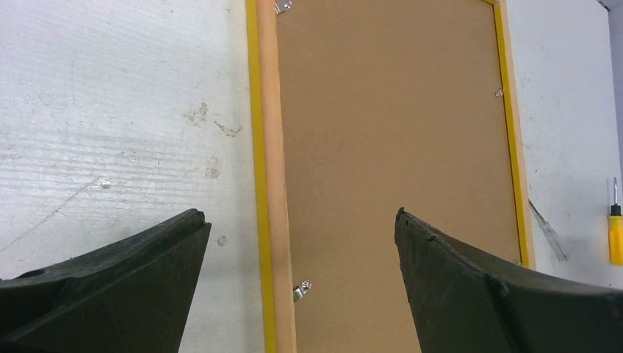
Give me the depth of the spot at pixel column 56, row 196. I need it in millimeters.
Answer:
171
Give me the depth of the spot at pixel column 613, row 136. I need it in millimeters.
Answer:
587
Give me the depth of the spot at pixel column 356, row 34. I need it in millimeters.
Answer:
279
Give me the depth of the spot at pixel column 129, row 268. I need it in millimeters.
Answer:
86
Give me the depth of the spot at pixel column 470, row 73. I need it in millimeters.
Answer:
359
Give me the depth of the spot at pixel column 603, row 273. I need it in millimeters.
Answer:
509
